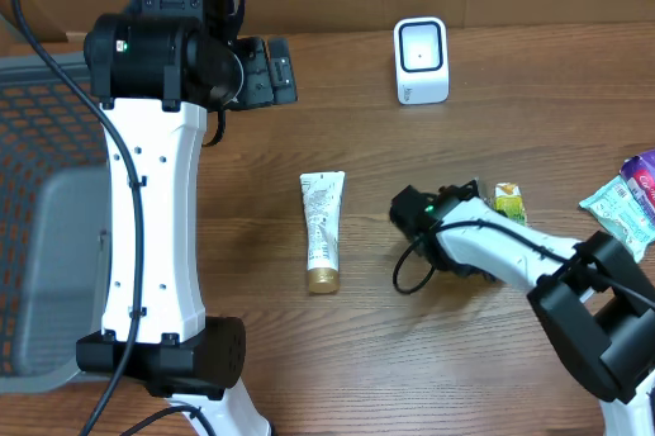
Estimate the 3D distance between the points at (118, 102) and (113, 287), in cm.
13.4
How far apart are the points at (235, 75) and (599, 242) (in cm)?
36.1
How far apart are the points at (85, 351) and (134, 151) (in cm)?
15.2
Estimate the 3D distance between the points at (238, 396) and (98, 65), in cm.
34.9
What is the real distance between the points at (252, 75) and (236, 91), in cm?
3.8
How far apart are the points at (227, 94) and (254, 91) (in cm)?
5.3
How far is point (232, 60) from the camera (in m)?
0.53
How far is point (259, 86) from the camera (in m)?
0.59
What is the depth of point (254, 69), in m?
0.58
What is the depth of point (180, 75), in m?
0.40
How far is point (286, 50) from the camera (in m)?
0.61
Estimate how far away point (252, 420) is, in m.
0.65
